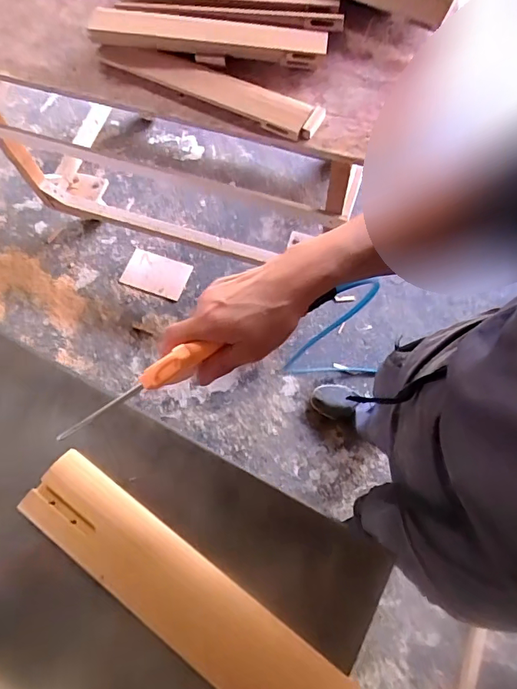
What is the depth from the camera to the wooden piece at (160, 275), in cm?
161.2
